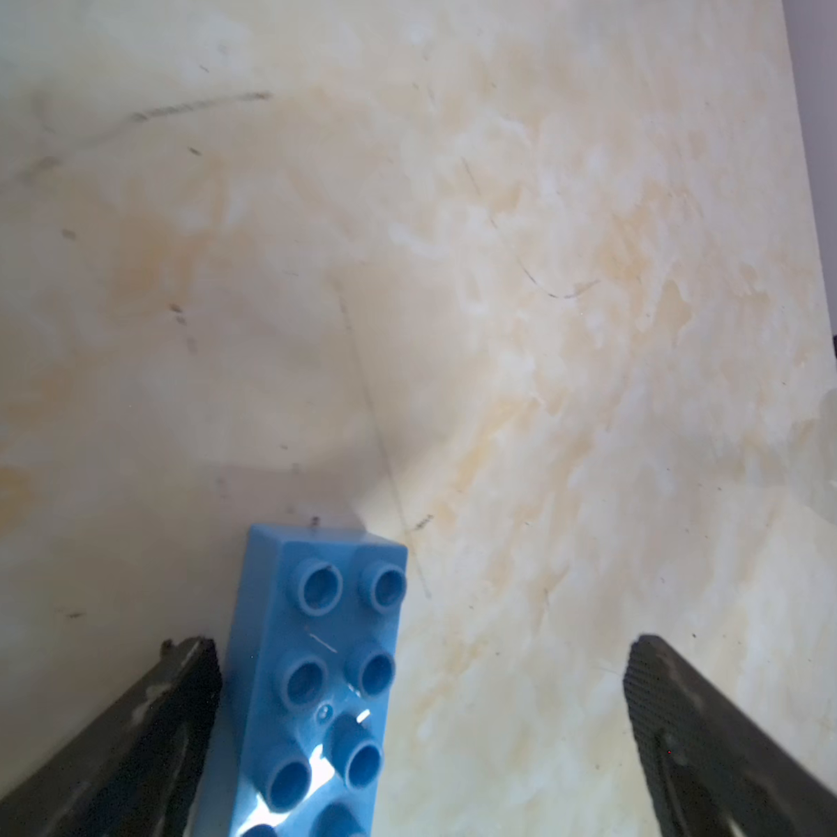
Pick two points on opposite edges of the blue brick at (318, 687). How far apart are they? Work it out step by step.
Actual span ≈ 3.3 cm
Opposite edges: (224, 675), (387, 696)
Apparent span = √((387 − 224)² + (696 − 675)²) = 164 px
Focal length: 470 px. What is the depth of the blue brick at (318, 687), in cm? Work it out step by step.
Depth = focal length × actual span / apparent span = 470 × 3.3 / 164 = 9.5 cm
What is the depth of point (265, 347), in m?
0.107
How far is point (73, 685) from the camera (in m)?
0.083
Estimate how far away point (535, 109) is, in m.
0.171
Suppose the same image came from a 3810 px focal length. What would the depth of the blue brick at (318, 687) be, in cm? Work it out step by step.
Depth = focal length × actual span / apparent span = 3810 × 3.3 / 164 = 76.7 cm
